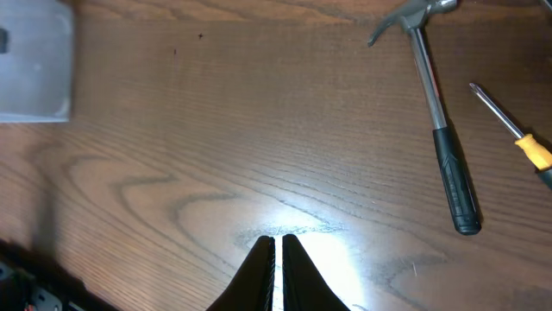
In the frame, are the gripper jaws left or right of the hammer located at (410, 14)?
left

From the viewpoint of the camera, is the hammer located at (410, 14) to the right or left of the screwdriver located at (537, 154)?
left

Answer up or down. In the frame, which way is the hammer located at (410, 14) from the screwdriver located at (537, 154)?
up

